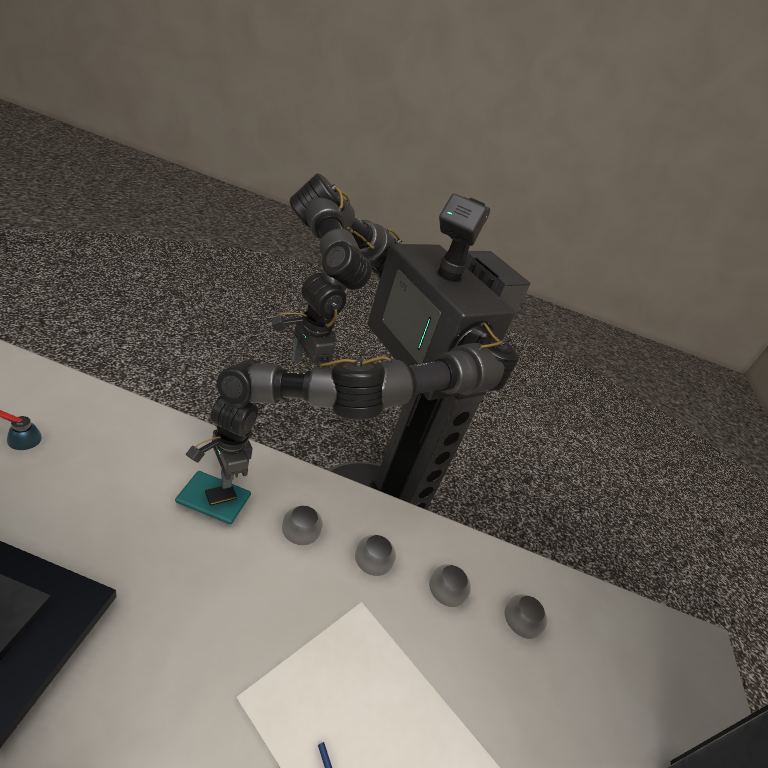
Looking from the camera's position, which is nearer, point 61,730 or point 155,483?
point 61,730

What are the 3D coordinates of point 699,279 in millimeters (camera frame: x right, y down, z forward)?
(2493, -826, 4160)

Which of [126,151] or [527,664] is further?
[126,151]

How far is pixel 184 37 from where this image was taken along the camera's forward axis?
4177mm

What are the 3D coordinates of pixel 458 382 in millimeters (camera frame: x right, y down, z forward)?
(159, -3, 1124)

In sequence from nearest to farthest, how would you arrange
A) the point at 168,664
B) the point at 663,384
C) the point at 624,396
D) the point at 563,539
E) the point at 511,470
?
the point at 168,664 → the point at 563,539 → the point at 511,470 → the point at 624,396 → the point at 663,384

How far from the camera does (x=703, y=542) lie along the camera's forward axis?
8.873 ft

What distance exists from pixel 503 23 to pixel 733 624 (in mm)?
3823

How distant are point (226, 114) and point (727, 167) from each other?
388.2 cm

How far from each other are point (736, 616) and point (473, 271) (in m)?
2.128

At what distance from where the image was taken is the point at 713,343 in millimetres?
4403

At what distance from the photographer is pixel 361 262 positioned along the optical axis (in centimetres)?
106.4

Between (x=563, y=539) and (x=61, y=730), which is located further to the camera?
(x=563, y=539)

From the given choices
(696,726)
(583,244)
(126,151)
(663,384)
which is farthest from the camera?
(126,151)

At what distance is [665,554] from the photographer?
256.6cm

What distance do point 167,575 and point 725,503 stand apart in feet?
10.172

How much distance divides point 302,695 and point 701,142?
425.1cm

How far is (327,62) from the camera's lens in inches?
157.85

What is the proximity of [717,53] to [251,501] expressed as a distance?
4065 millimetres

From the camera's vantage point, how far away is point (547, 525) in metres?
2.509

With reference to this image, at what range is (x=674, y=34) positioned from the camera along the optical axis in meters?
3.399

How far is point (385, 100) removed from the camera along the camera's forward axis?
404.8 cm

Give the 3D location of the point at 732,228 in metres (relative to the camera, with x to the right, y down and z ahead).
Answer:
(2.588, -1.155, 3.910)
